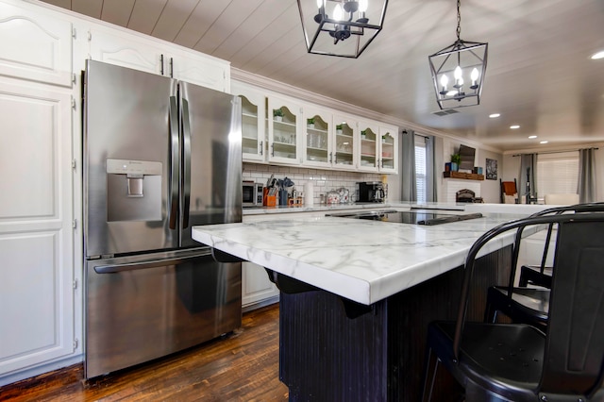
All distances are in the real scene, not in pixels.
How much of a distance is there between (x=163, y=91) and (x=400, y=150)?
4.38m

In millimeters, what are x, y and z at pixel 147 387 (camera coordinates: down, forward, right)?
(1063, 1655, -880)

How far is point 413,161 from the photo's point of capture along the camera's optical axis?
17.3 ft

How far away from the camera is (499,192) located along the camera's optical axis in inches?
355

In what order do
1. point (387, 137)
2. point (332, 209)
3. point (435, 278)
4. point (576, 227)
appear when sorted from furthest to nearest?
point (387, 137), point (332, 209), point (435, 278), point (576, 227)

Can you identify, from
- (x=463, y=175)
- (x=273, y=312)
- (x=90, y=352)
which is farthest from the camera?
(x=463, y=175)

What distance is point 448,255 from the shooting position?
671 mm

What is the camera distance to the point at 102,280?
1.69 metres

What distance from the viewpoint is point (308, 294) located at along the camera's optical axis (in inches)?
45.5

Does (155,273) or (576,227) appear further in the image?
(155,273)

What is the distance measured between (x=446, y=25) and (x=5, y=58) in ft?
9.51

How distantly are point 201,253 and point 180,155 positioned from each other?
0.68 metres

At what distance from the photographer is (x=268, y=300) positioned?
112 inches

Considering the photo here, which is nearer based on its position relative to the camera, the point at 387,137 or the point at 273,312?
the point at 273,312

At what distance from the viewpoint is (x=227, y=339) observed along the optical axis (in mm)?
2193

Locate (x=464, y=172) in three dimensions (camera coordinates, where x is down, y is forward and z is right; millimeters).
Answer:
(-678, 6836, 3835)

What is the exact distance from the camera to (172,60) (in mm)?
2127

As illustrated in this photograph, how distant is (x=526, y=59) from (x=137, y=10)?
11.4 feet

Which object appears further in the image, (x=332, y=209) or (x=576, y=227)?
(x=332, y=209)

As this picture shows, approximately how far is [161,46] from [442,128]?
5.37 metres

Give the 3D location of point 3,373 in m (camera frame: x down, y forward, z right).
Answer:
(0.96, 1.61, -1.66)

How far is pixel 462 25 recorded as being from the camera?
2.25m

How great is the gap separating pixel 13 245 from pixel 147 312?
0.81 meters
